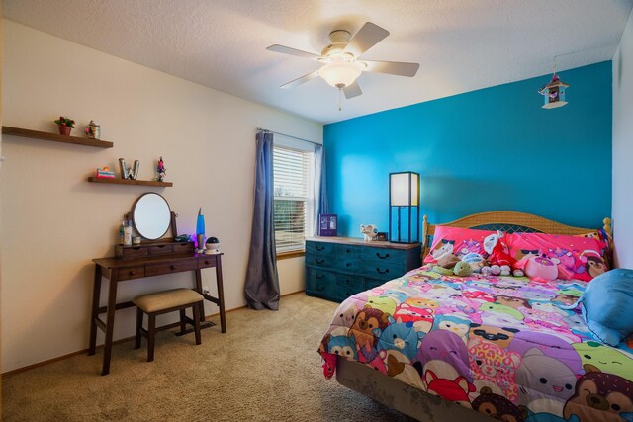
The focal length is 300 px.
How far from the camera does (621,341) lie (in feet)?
4.11

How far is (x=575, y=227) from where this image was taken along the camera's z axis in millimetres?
2756

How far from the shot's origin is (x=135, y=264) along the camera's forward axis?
2361 millimetres

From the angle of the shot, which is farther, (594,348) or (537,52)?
(537,52)

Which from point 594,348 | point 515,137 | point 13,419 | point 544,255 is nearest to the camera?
point 594,348

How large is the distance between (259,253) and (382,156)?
6.88 feet

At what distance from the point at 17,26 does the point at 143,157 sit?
3.93 feet

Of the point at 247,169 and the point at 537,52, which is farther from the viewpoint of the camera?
the point at 247,169

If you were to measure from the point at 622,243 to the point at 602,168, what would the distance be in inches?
34.4

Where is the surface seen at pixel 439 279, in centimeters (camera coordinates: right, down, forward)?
(101, 56, 245)

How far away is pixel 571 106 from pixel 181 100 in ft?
12.5

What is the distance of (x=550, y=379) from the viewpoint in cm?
118

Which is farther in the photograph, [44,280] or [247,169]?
[247,169]

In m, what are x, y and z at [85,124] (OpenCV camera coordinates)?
(-1.94, -0.73, 2.51)

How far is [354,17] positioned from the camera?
204 centimetres

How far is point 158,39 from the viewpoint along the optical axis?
2.34 meters

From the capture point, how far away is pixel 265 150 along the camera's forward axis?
3758 millimetres

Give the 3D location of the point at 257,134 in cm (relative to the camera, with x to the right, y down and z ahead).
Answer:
(-73, -95, 372)

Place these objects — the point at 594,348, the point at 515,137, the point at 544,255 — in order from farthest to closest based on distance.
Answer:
the point at 515,137 > the point at 544,255 > the point at 594,348

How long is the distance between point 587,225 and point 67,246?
178 inches

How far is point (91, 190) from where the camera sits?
2.55 meters

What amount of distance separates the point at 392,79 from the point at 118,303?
3.32 m

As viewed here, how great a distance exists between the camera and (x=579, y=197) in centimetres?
278
